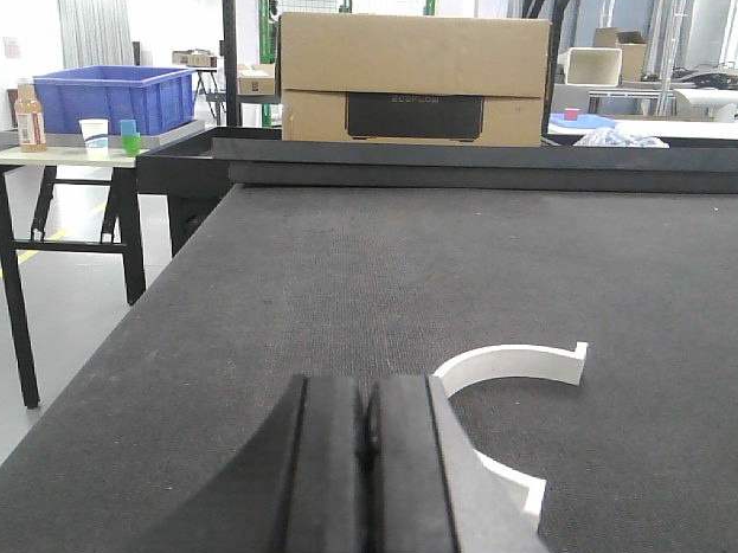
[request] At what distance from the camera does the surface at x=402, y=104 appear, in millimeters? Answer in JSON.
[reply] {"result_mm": 992}
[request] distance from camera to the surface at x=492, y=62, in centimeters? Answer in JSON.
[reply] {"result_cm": 97.7}
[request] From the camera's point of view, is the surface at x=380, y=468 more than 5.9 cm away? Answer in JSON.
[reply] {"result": true}
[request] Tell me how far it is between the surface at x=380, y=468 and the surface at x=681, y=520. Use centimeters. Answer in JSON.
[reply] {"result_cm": 29.0}
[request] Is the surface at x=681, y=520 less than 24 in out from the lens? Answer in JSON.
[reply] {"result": true}
